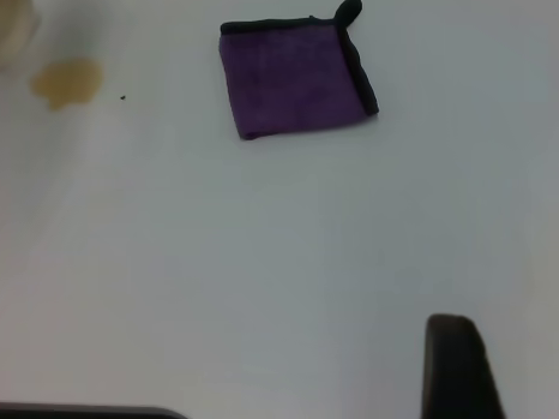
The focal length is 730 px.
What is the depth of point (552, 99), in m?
0.588
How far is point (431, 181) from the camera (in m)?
0.547
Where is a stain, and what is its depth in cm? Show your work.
Pixel: (66, 82)
Opposite edges: (33, 91), (100, 75)
Span in the image = sqrt((100 - 33)^2 + (91 - 75)^2) = 69 px
Actual span: about 5.4 cm
Depth = focal length * actual span / span in the image = 730 * 5.4 / 69 = 57.1 cm
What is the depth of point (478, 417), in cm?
9.5
